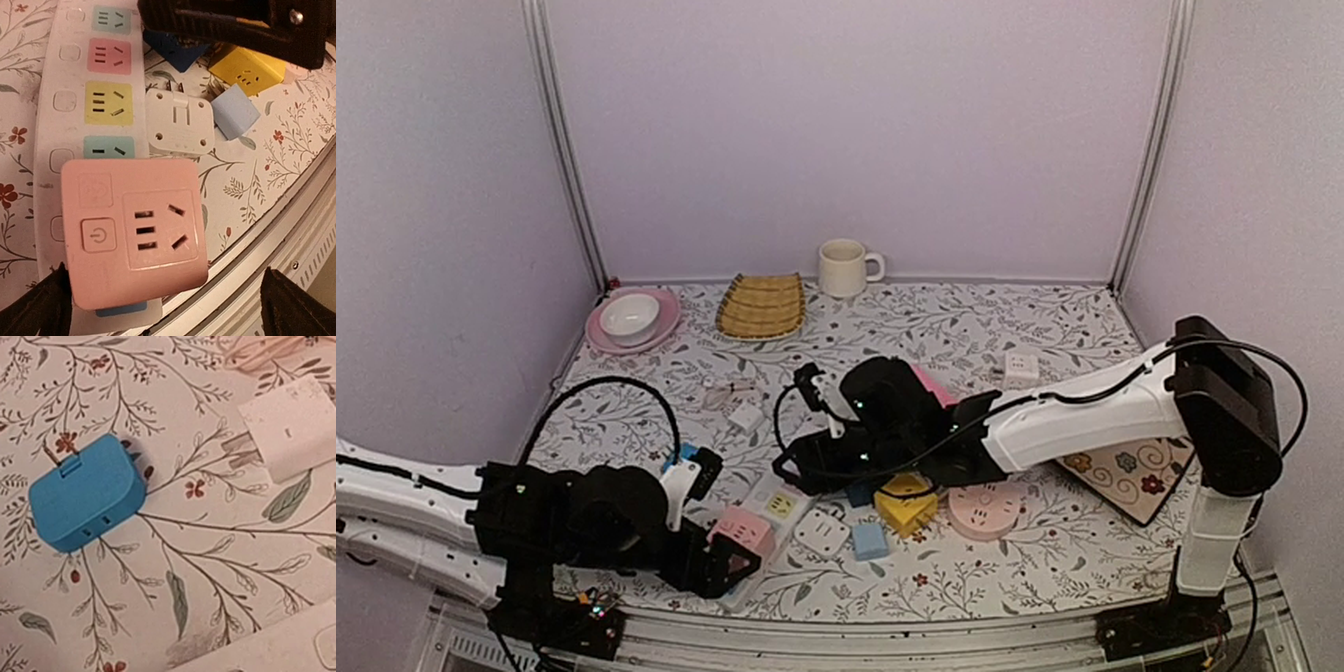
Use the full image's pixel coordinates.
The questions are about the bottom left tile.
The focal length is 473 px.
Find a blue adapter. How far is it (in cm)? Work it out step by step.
Location: (87, 494)
Edges: (35, 528), (135, 464)
Apparent span = sqrt((135 - 35)^2 + (528 - 464)^2) = 119 px
True span: about 6.7 cm
Distance from the camera = focal length * true span / apparent span = 473 * 6.7 / 119 = 26.6 cm
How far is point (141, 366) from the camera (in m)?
0.30
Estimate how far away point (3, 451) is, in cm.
33.8
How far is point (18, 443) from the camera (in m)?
0.33
